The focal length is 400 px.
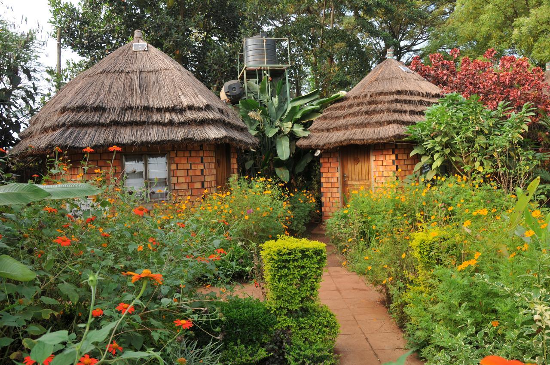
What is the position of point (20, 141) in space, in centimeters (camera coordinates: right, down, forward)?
(-592, -95, 932)

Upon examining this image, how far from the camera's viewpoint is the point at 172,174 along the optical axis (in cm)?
835

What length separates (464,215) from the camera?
16.0 ft

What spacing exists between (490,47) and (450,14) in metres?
4.27

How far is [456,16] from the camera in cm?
1723

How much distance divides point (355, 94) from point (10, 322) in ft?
31.5

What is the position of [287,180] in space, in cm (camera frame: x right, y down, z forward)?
(33, -6, 1044)

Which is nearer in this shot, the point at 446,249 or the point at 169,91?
the point at 446,249

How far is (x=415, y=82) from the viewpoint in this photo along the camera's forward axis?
10.2m

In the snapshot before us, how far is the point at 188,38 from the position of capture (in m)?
14.5

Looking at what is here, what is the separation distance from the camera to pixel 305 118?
11.1 metres

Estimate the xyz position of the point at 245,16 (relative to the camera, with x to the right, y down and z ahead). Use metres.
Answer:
(-1.13, -6.40, 15.40)

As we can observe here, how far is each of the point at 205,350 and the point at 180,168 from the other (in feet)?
19.5

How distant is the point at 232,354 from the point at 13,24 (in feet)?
37.3

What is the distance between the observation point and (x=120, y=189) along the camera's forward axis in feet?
11.1

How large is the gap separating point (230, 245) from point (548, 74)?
11782 millimetres

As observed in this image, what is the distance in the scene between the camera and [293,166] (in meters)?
11.7

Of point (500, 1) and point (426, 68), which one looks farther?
point (500, 1)

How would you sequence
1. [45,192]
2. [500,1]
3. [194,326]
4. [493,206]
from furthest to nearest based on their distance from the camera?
[500,1] → [493,206] → [194,326] → [45,192]

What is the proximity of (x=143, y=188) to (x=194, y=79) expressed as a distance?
6770mm

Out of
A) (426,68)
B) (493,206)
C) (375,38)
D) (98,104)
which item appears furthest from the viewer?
(375,38)

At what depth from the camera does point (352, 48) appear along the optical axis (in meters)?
16.9

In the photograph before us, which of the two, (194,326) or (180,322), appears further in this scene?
(194,326)
